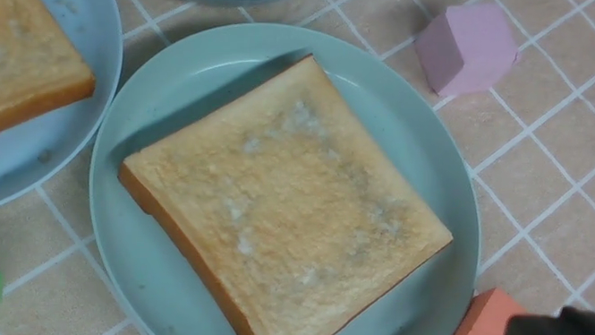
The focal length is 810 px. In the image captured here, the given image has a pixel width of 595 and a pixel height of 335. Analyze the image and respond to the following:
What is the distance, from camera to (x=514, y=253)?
1.378 ft

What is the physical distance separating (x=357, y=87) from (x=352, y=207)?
0.246ft

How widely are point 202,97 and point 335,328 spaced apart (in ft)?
0.430

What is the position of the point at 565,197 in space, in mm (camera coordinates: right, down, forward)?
(143, 16, 447)

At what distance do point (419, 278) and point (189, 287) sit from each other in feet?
0.370

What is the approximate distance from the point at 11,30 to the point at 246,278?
0.154 m

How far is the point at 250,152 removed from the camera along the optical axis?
1.223 feet

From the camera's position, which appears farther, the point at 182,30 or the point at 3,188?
the point at 182,30

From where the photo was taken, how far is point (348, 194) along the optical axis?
38.0 cm

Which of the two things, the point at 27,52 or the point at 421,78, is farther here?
the point at 421,78

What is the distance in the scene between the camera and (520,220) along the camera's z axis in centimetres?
43.0

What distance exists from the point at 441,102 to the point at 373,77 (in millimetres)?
50

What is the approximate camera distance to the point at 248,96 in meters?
0.385

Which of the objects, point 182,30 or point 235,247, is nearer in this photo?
point 235,247

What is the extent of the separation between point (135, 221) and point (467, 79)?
195 mm

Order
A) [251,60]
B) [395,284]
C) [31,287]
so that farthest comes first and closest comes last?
[251,60]
[395,284]
[31,287]

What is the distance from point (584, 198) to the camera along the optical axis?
451mm

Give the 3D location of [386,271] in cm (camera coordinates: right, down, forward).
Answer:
(4.0, 4.7, 36.9)

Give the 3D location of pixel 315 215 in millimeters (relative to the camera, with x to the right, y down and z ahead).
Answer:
(8, 22, 369)

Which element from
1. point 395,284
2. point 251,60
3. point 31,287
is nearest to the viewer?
point 31,287

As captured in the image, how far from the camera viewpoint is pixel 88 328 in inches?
12.95

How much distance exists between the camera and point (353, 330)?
1.209 feet

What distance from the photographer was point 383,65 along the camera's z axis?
41.8 centimetres
